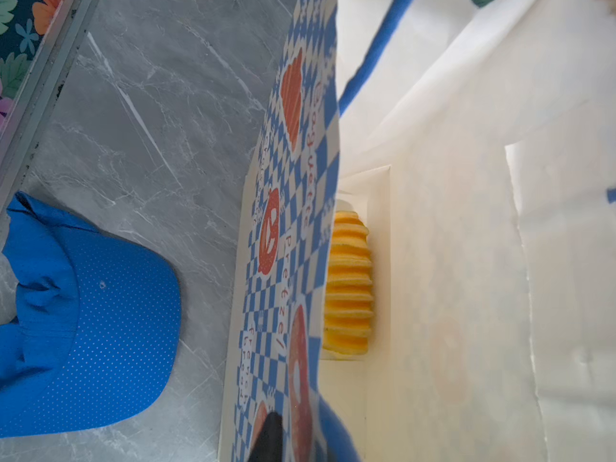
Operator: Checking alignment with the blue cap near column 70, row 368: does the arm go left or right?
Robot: left
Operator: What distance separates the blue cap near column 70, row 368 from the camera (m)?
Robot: 0.270 m
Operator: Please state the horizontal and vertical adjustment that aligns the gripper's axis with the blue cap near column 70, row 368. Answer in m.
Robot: left 0.193 m and down 0.119 m
